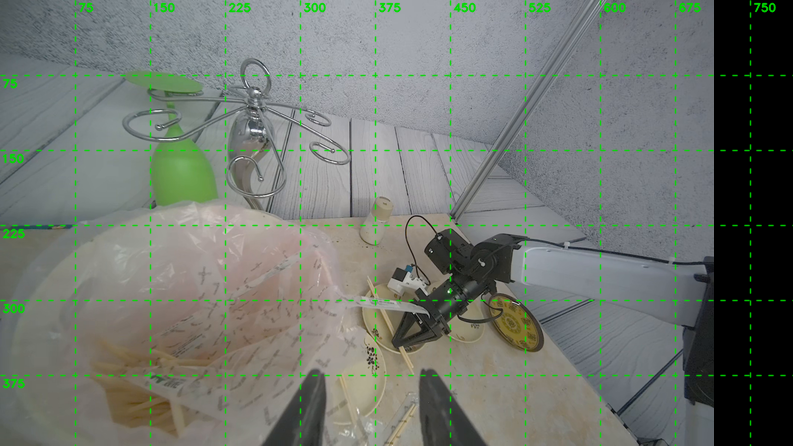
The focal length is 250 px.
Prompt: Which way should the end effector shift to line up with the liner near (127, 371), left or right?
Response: The answer is left.

